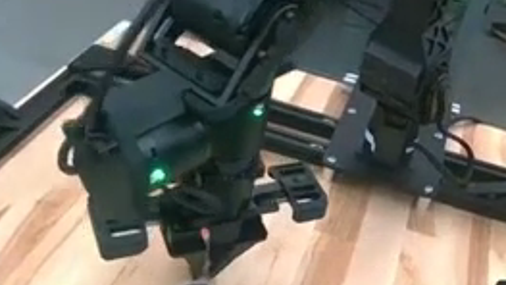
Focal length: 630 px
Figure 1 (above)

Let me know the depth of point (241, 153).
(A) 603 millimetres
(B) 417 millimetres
B
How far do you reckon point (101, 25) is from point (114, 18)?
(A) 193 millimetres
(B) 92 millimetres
B
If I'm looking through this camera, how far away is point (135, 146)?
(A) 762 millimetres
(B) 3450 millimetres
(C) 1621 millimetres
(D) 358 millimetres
D
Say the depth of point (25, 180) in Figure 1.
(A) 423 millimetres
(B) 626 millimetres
B
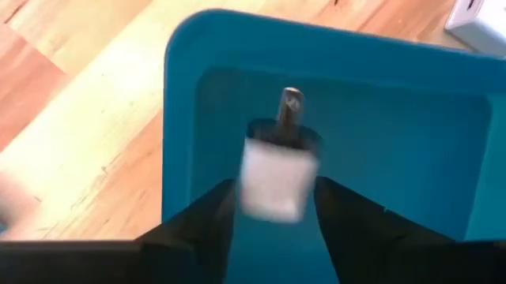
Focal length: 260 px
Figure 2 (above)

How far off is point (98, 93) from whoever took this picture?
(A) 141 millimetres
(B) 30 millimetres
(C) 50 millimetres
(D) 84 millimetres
A
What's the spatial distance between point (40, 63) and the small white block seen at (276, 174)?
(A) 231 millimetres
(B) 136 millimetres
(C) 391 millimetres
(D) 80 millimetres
B
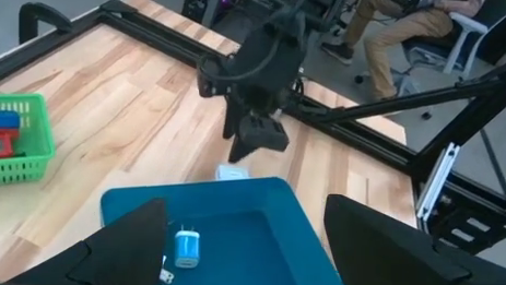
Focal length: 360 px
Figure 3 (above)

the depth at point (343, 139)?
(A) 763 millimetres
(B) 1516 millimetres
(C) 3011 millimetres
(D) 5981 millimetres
A
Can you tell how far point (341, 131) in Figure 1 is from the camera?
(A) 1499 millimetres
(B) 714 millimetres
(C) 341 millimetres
B
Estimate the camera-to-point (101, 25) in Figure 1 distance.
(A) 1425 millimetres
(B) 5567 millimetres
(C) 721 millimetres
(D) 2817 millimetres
D
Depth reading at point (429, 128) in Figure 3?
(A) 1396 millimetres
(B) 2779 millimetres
B
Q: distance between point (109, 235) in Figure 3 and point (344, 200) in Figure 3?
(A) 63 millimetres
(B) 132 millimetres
A
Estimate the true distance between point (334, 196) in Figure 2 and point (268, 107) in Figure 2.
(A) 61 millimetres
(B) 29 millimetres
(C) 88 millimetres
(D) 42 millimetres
C
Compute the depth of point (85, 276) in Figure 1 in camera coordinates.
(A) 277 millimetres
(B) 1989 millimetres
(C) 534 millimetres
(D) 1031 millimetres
C
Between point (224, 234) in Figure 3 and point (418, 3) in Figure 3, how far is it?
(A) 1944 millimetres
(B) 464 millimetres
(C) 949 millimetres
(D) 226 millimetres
A
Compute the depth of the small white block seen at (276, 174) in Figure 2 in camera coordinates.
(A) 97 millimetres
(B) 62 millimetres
A
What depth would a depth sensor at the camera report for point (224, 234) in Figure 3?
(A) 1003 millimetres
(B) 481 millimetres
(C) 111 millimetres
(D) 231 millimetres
B
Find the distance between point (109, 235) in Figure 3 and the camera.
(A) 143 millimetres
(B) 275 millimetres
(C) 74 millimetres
C
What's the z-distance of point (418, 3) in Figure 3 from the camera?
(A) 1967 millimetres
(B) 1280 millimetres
A
